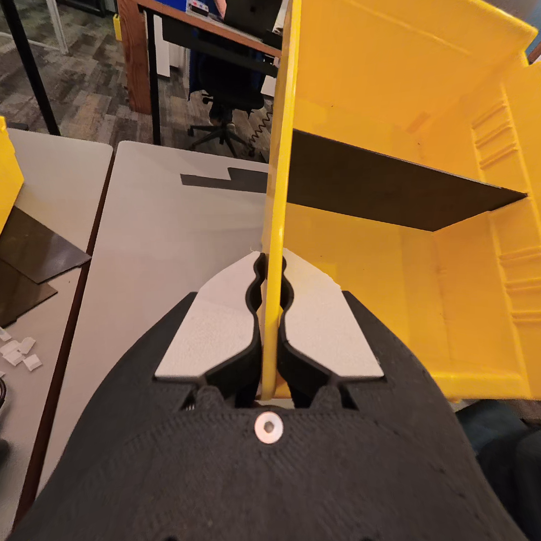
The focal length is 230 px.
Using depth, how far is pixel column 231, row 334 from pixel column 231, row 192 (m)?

0.558

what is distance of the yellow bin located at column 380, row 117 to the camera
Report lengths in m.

0.255

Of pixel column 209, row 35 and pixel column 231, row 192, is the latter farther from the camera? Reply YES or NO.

NO

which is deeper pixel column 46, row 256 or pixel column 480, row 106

pixel column 46, row 256

